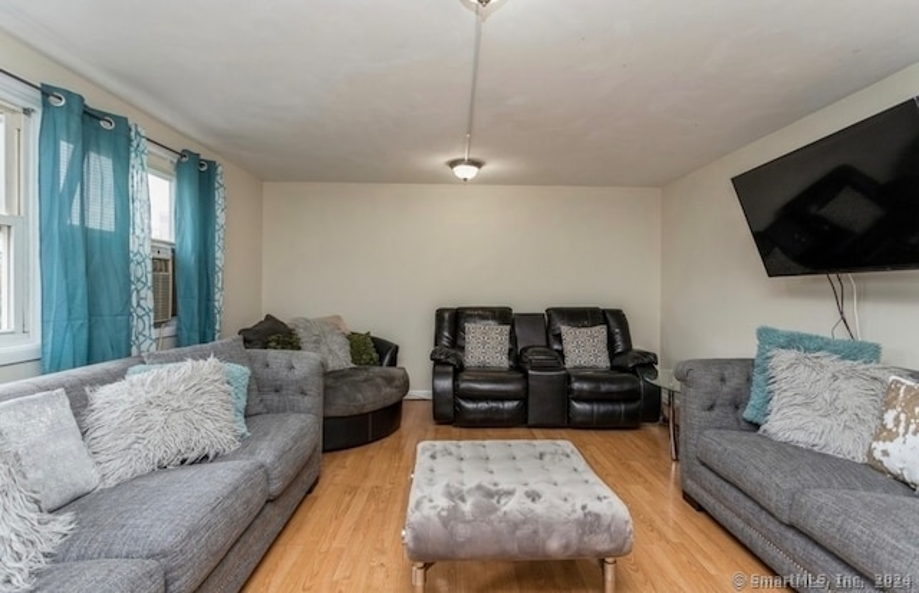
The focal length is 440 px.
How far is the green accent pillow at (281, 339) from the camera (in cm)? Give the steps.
Edges: (266, 341), (299, 341)
True size ≈ 26.4 cm
Size in pixels = 299 - 266 = 33 px
Depth = focal length · true size / size in pixels = 440 · 26.4 / 33 = 352.0 cm
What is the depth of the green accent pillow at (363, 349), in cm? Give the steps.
Edges: (362, 332), (362, 366)
True size ≈ 31.6 cm
Size in pixels = 366 - 332 = 34 px
Depth = focal length · true size / size in pixels = 440 · 31.6 / 34 = 408.9 cm
